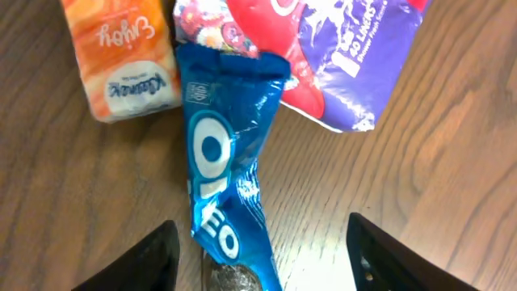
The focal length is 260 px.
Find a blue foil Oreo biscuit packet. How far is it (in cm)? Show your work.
Position in the image: (222, 178)
Endpoints: (225, 263), (233, 55)
Size in the image = √((233 − 225)² + (263 − 55)²) = 208 px
Real size ≈ 11.1 cm
Distance from the camera = focal length × real size / size in the image = 260 × 11.1 / 208 = 13.9 cm
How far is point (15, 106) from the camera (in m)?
0.160
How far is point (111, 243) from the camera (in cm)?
16.8
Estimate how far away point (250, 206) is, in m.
0.159
